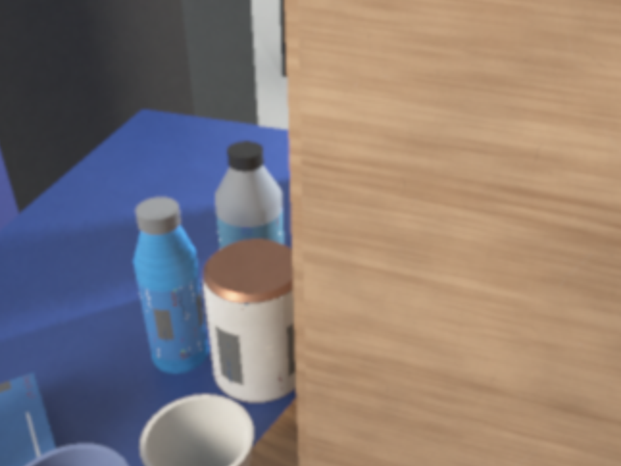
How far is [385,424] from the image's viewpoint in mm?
388

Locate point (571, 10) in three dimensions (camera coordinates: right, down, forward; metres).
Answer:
(0.091, -0.077, 0.235)

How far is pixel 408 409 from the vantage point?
1.230 ft

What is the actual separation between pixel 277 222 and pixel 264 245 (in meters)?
0.08

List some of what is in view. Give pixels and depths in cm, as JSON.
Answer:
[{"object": "can", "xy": [252, 318], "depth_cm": 49.4}]

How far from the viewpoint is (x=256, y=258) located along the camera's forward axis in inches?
20.46

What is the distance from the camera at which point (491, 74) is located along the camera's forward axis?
10.14 inches

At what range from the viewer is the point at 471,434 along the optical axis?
1.209 ft

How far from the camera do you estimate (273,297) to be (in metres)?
0.49

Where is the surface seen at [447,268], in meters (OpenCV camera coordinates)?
(0.063, 0.016, 0.314)

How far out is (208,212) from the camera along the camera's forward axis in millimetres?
771

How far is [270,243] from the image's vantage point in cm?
53.5
